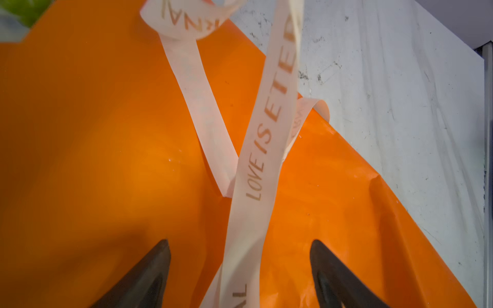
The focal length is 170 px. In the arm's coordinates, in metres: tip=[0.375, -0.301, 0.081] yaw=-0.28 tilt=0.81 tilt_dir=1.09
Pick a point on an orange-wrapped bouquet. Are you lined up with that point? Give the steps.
Orange-wrapped bouquet: pixel (92, 160)
Where the gripper would land if lowered straight down: (231, 243)
Offset right in the image ≈ -0.084 m
Offset up in the image ≈ 0.047 m
Image right, in the arm's axes = (cos(yaw), sin(yaw)) = (cos(-0.28), sin(-0.28)) = (0.961, -0.276)
Image up, in the arm's axes = (-sin(yaw), cos(yaw)) = (0.276, 0.961)
Move = offset right × image right + offset up × image up = -0.084 × (0.961, -0.276) + 0.047 × (0.276, 0.961) = (-0.068, 0.068) m
Target = tip + move = (0.375, -0.301) + (-0.068, 0.068) = (0.307, -0.233) m
Length of the move = √((-0.068)² + 0.068²) = 0.096 m
Lined up (within 0.02 m)? 0.096 ≥ 0.02, so no
